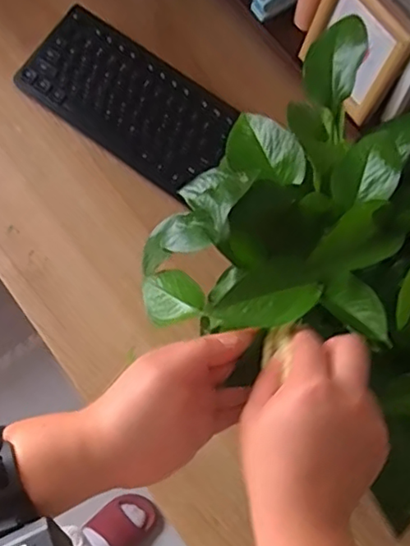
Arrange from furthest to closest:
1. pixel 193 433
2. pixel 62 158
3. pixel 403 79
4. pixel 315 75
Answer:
pixel 62 158 > pixel 403 79 > pixel 315 75 > pixel 193 433

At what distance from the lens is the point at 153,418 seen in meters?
0.347

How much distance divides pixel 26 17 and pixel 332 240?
1.937ft

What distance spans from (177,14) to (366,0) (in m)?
0.273

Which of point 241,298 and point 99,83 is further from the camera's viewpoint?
point 99,83

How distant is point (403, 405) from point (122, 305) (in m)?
0.381

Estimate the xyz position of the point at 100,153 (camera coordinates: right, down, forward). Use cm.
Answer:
(-13.3, -14.6, 76.1)

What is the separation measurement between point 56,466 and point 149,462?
0.061 m

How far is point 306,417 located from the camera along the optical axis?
1.042ft

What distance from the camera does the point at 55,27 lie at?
2.608 ft

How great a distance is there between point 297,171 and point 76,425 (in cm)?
25.7

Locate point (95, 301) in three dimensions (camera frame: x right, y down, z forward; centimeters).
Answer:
(-12.9, 3.6, 68.4)

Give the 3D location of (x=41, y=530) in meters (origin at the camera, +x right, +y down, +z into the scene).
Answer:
(-0.093, 0.147, 0.310)

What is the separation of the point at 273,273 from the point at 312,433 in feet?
0.415

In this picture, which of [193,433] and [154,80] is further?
[154,80]

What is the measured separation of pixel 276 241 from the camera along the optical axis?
44.0 centimetres

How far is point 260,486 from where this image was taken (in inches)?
12.61

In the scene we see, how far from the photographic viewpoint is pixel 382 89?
0.700 metres

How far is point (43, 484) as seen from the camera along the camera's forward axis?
0.331m

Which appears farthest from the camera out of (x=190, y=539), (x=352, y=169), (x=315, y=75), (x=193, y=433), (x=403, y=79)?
(x=403, y=79)

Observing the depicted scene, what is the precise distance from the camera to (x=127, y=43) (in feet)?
2.549

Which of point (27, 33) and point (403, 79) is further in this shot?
point (27, 33)

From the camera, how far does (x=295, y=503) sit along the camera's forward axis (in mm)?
309
